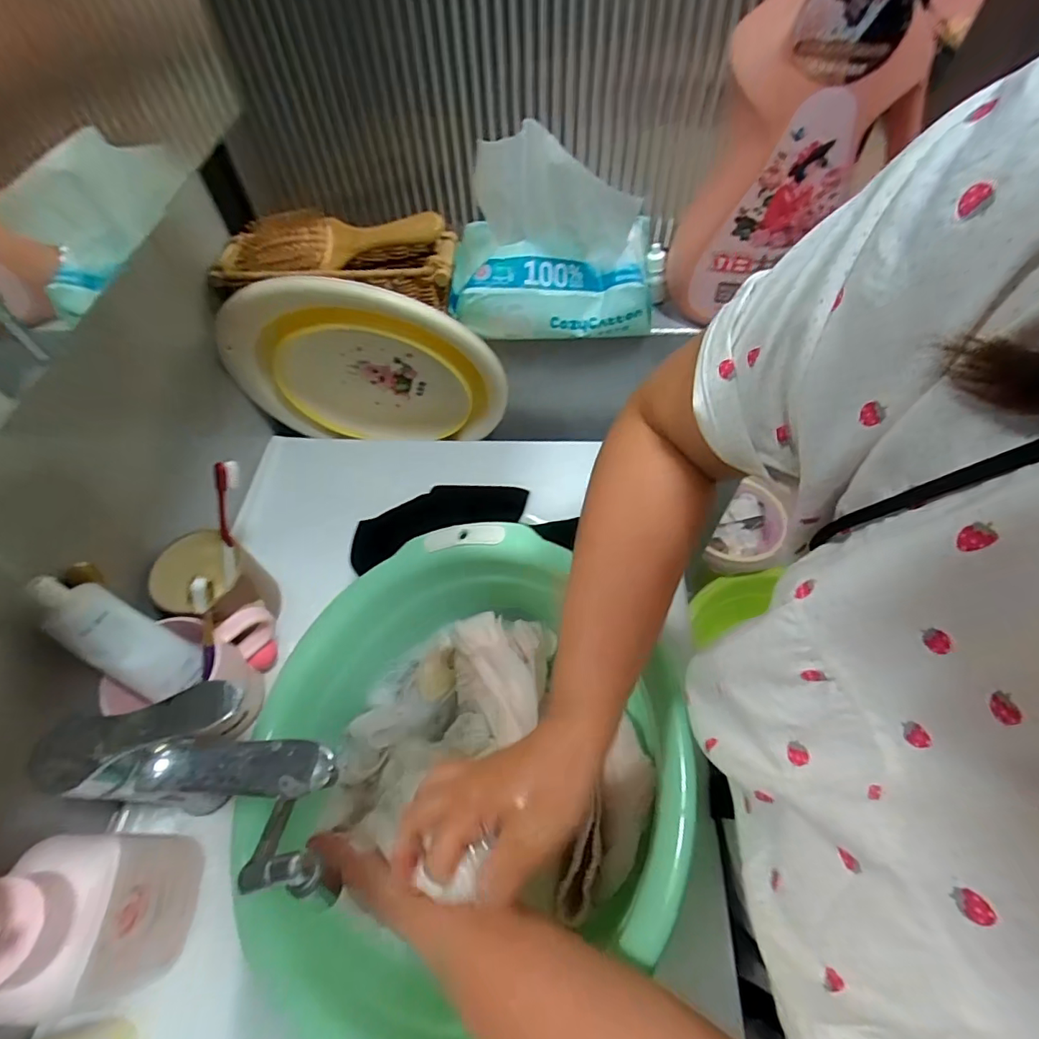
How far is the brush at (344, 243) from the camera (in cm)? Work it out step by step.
Opposite edges: (229, 241), (436, 240)
Physical span across the view ≈ 20.9 cm
Span in the image = √((436 - 229)² + (241 - 240)²) = 207 px
Focal length ≈ 520 px
Distance from the camera = focal length · physical span / span in the image = 520 · 20.9 / 207 = 52.5 cm
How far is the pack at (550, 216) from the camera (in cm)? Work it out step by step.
Opposite edges: (533, 119), (533, 340)
Physical span across the view ≈ 20.8 cm
Span in the image = 340 - 119 = 221 px
Distance from the camera = focal length · physical span / span in the image = 520 · 20.8 / 221 = 48.9 cm
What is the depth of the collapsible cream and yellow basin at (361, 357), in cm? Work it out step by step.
Opposite edges: (219, 357), (502, 365)
Physical span across the view ≈ 30.4 cm
Span in the image = √((502 - 219)² + (365 - 357)²) = 283 px
Distance from the camera = focal length · physical span / span in the image = 520 · 30.4 / 283 = 55.9 cm
